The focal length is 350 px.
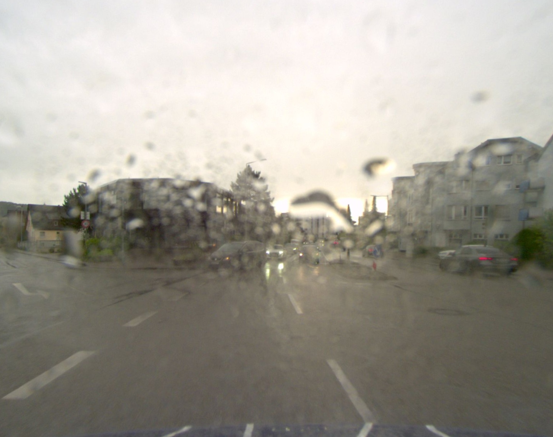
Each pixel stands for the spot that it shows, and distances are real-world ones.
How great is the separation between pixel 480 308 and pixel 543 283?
7807 millimetres

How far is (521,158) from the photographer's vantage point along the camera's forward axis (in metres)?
41.4

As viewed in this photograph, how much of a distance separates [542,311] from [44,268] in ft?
77.5

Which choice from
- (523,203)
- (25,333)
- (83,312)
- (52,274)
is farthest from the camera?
(523,203)

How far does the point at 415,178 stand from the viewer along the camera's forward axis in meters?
53.9

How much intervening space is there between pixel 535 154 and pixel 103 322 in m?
45.8

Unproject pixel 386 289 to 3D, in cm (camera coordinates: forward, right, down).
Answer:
(1229, 372, 250)

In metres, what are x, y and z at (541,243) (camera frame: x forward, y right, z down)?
(22.37, 15.73, 1.59)

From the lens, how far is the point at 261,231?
55.7 meters

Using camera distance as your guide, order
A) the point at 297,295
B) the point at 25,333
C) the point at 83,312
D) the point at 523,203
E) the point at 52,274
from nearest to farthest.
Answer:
the point at 25,333
the point at 83,312
the point at 297,295
the point at 52,274
the point at 523,203

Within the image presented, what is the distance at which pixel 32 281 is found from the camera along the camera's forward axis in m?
14.0

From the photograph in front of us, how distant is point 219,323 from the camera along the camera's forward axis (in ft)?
23.4

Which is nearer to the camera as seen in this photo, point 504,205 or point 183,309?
point 183,309

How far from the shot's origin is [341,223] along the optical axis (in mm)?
24100

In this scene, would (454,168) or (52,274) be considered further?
(454,168)

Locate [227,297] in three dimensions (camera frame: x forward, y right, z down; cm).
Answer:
(1028, -154, 240)

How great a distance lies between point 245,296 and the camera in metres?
10.5

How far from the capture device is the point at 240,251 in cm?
1974

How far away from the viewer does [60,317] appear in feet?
24.4

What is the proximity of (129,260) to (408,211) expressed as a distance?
41.6 meters

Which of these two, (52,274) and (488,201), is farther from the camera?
(488,201)

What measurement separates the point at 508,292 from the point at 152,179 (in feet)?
102

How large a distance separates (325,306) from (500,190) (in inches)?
1583
